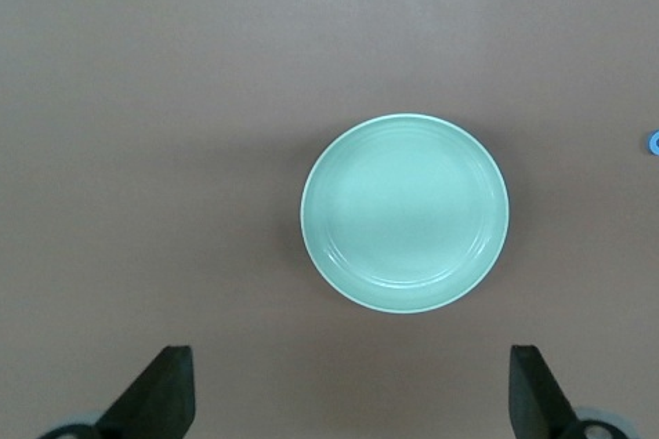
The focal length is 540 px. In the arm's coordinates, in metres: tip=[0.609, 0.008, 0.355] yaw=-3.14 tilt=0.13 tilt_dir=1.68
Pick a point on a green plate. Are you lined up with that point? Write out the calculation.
Green plate: pixel (405, 198)
Going straight down, the gripper lands at: (370, 137)
Error right in the picture ≈ 0.033 m
Error up in the picture ≈ -0.061 m
Picture right, in the arm's axes = (cos(yaw), sin(yaw)) = (cos(-3.14), sin(-3.14)) = (-1.000, -0.002)
Picture up, in the arm's axes = (-sin(yaw), cos(yaw)) = (0.002, -1.000)
Move = error right × picture right + error up × picture up = 0.033 × (-1.000, -0.002) + (-0.061) × (0.002, -1.000) = (-0.033, 0.061) m
Goal = tip + move = (0.609, 0.008) + (-0.033, 0.061) = (0.576, 0.069) m
Distance to move = √((-0.033)² + 0.061²) = 0.069 m
Lined up (within 0.02 m)? 0.069 ≥ 0.02, so no
